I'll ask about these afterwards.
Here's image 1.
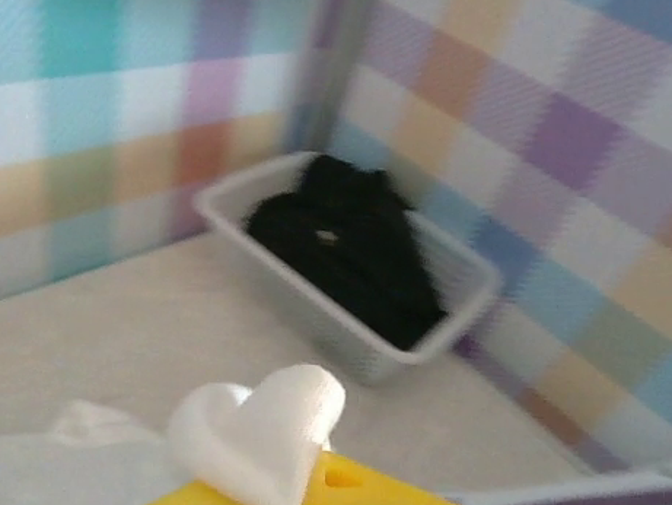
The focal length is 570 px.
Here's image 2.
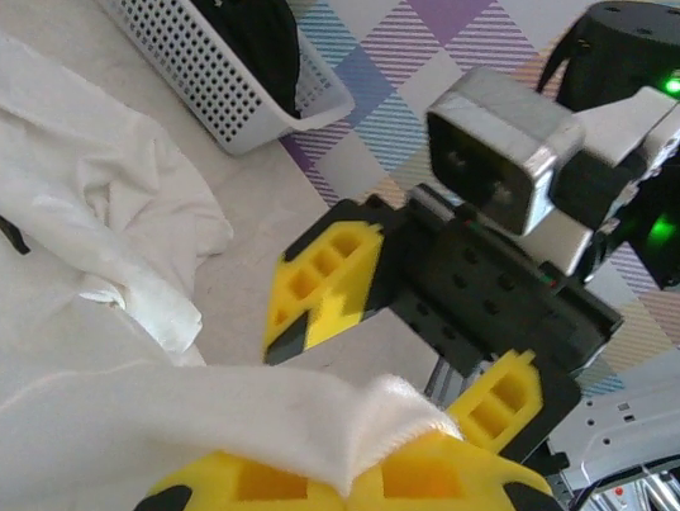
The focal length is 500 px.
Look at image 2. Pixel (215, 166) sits 56cm from the camera.
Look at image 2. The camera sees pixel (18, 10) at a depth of 47cm.
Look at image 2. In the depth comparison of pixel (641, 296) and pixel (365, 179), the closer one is pixel (641, 296).
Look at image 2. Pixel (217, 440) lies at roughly 8cm from the camera.
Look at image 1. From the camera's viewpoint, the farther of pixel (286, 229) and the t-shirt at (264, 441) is pixel (286, 229).
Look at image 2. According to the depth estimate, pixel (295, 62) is 67cm from the camera.
